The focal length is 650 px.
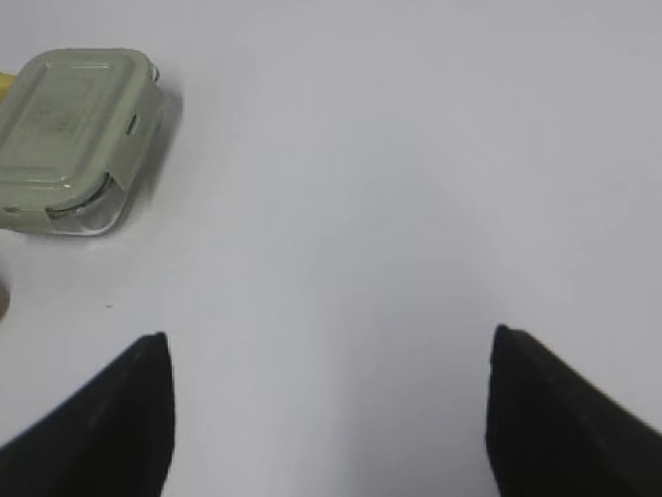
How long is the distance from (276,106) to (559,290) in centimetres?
24.0

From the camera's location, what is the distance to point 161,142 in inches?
18.63

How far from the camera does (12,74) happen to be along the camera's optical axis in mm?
494

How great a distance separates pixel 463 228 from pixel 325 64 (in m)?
0.18

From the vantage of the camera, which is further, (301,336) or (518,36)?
(518,36)

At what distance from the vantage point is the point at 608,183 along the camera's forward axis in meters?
0.41

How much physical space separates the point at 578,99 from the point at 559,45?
0.06 metres

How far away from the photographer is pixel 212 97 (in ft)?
1.62

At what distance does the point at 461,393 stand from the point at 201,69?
0.32 meters

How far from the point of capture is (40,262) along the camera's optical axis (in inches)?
16.80

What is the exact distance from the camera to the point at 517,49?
18.90 inches

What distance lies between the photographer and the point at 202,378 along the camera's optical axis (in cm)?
36.7

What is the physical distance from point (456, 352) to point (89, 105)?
0.905 feet

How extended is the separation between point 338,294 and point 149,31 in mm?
306

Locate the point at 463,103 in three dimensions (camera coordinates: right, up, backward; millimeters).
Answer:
(93, 102, -458)

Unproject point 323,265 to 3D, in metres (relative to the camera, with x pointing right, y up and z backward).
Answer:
(-0.005, -0.010, -0.398)

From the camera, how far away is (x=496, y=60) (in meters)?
0.48

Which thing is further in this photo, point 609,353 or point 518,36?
point 518,36

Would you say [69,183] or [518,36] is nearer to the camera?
[69,183]

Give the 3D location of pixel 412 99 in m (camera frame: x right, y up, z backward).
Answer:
(0.059, 0.107, -0.465)

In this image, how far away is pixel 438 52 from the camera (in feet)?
1.61
